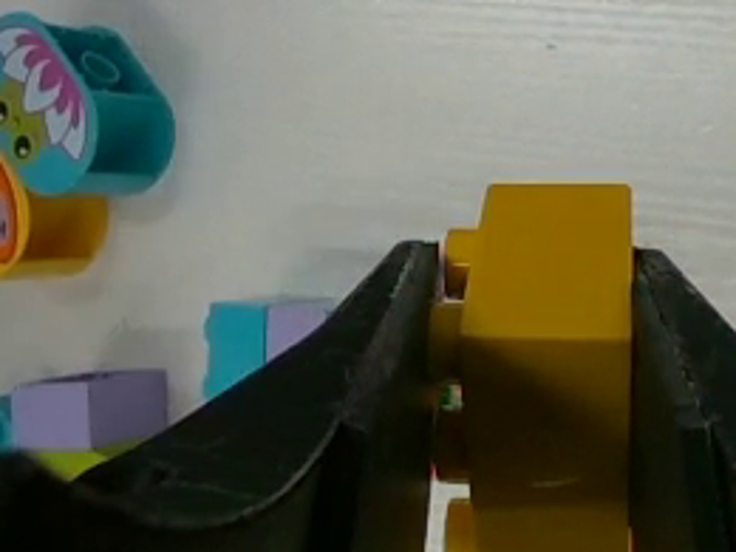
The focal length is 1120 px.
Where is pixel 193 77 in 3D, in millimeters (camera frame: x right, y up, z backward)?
(-54, 62, -353)

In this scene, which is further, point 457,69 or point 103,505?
point 457,69

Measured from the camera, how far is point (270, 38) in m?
0.34

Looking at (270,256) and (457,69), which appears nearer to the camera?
(457,69)

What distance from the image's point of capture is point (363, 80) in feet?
1.04

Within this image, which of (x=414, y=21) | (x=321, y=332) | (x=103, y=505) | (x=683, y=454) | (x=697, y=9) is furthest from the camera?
(x=414, y=21)

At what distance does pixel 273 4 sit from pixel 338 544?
272 millimetres

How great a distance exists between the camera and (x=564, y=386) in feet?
0.41

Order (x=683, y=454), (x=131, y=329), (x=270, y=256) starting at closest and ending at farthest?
(x=683, y=454)
(x=270, y=256)
(x=131, y=329)

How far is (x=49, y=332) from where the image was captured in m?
0.39

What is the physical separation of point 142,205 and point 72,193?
0.082 feet

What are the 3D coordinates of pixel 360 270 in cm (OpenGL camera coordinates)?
(-0.1, 0.2, -32.1)

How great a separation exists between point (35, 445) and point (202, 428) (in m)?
0.27

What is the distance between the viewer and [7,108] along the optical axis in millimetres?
352

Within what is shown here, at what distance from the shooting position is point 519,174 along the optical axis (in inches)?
11.48

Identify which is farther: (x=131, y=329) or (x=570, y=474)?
(x=131, y=329)

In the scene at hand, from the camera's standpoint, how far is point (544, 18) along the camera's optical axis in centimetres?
28.5

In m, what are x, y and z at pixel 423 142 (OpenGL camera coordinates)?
(0.015, 0.037, -0.308)

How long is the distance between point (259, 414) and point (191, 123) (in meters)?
0.27

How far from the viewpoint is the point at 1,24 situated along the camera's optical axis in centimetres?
35.3

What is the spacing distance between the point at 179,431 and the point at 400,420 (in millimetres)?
27

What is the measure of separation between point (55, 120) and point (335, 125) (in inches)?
3.31

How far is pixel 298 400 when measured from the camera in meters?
0.10
